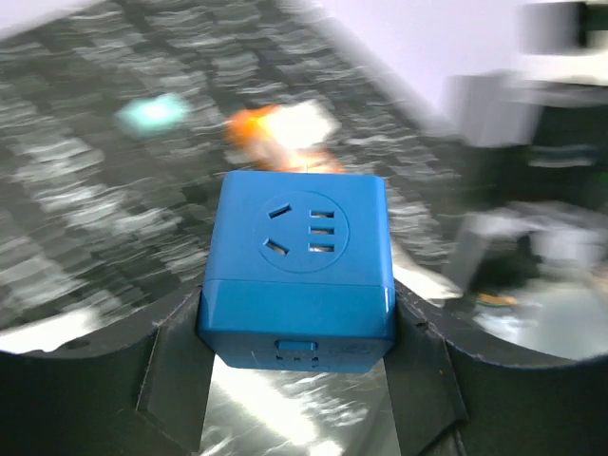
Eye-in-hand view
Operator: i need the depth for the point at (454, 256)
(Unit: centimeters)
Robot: Roughly 65.4 cm
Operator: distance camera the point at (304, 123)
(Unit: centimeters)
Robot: Roughly 51.4 cm
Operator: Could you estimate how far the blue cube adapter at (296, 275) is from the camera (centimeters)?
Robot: Roughly 11.2 cm
